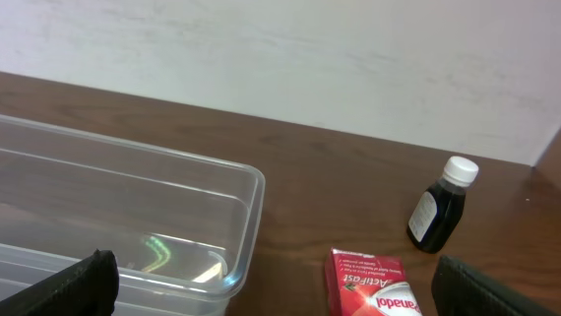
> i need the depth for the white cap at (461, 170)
The range from the camera to the white cap at (461, 170) is 33.0 cm.
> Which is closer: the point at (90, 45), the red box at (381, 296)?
Between the point at (90, 45) and the red box at (381, 296), the one that comes first in depth is the red box at (381, 296).
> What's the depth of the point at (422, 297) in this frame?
From where the picture was taken, the point at (422, 297) is about 31.2 cm away.
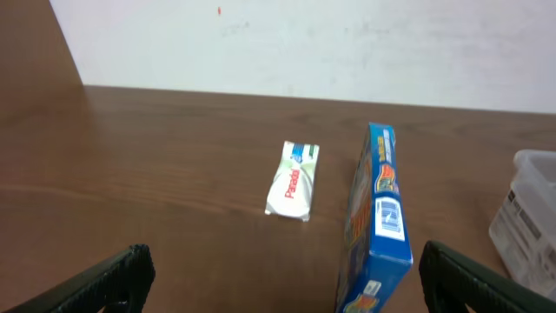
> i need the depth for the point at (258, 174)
The range from the camera to the point at (258, 174) is 39.4 cm.
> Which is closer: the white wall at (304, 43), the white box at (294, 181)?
Between the white wall at (304, 43) and the white box at (294, 181), the one that comes first in depth is the white box.
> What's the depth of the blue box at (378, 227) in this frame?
From where the picture was taken, the blue box at (378, 227) is about 18.2 cm away.
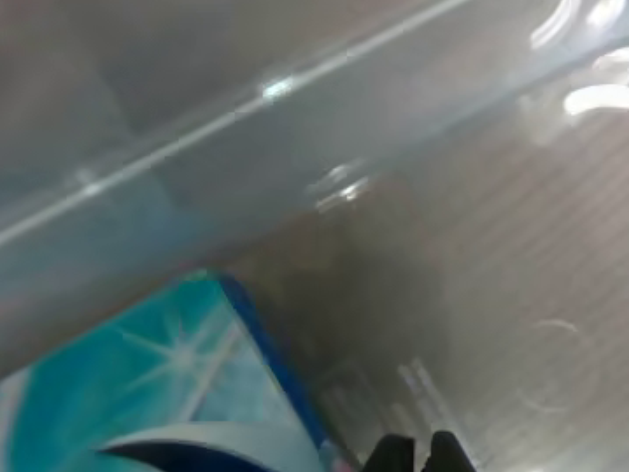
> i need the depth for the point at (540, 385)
The range from the camera to the point at (540, 385) is 12.1 cm.
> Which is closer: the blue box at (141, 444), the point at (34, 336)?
Between the blue box at (141, 444) and the point at (34, 336), the one that comes first in depth is the blue box at (141, 444).
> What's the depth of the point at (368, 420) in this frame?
From where the picture was taken, the point at (368, 420) is about 12.3 cm away.
